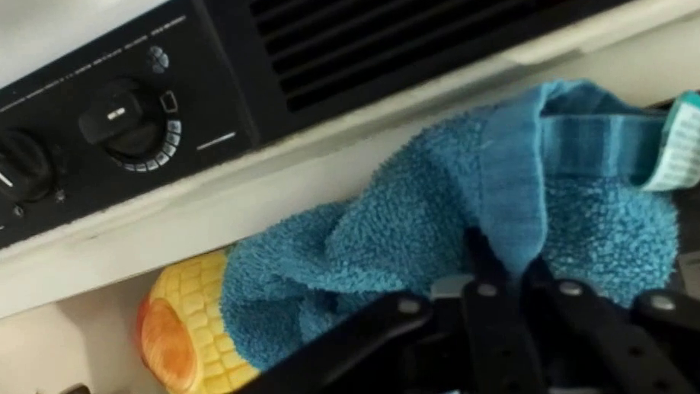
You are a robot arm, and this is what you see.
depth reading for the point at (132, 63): 0.18 m
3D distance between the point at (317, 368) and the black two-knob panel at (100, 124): 0.12 m
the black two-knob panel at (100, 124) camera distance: 0.18 m
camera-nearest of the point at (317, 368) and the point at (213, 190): the point at (317, 368)
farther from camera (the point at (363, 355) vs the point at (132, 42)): the point at (132, 42)
